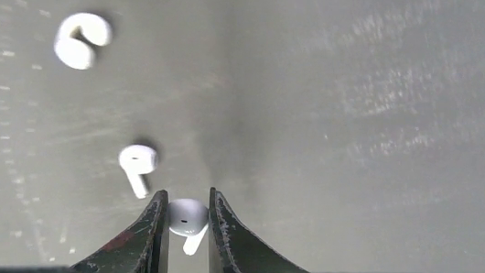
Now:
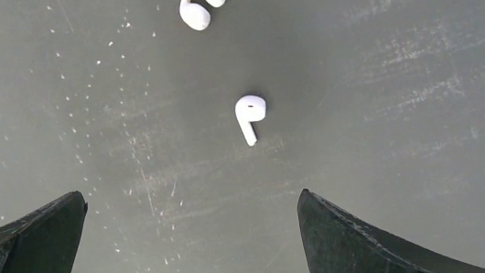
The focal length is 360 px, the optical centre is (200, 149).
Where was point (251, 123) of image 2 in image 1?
[140, 175]
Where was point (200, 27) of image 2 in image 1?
[83, 67]
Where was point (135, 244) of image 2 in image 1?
out of view
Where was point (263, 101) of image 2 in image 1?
[151, 151]
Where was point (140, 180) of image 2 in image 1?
[29, 222]
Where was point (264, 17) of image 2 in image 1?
[154, 60]
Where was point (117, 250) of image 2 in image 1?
out of view
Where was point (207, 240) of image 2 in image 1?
out of view
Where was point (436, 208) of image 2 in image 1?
out of view
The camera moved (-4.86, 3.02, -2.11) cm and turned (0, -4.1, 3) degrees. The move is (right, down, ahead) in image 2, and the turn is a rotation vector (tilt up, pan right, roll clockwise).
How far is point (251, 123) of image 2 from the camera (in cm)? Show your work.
Same point in image 1: (140, 175)
Lens distortion: small
Without the rotation = (140, 175) rotated by (0, 4.1, -3) degrees = (168, 177)
Disparity in x = 168 - 251 = -83 px
Pixels from centre = 168 - 200 = -32 px
Depth = (focal length * move right - pixels from centre * move ahead) / disparity = (360 * (-4.86) - (-32) * (-2.11)) / (-83) = (-1749.6 - 67.52) / (-83) = -1817.12 / (-83) = 21.9 cm
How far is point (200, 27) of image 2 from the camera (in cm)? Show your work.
Same point in image 1: (83, 67)
Lens distortion: small
Without the rotation = (83, 67) rotated by (0, 4.1, -3) degrees = (107, 74)
Disparity in x = 107 - 200 = -93 px
Pixels from centre = 107 - 200 = -93 px
Depth = (focal length * move right - pixels from centre * move ahead) / disparity = (360 * (-4.86) - (-93) * (-2.11)) / (-93) = (-1749.6 - 196.23) / (-93) = -1945.83 / (-93) = 20.9 cm
